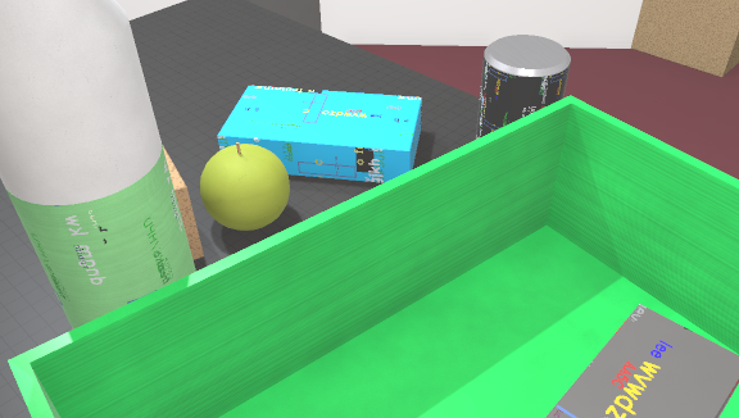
which nearer the spot at pixel (x=506, y=410) vs the box at (x=329, y=131) = spot at pixel (x=506, y=410)
the spot at pixel (x=449, y=380) vs the spot at pixel (x=502, y=89) nearer = spot at pixel (x=449, y=380)
which nearer the spot at pixel (x=125, y=381) vs the spot at pixel (x=216, y=13) = spot at pixel (x=125, y=381)
camera range to the spot at pixel (x=506, y=258) (cm) = 53.1
the spot at pixel (x=3, y=46) depth estimate (cm) = 30.3
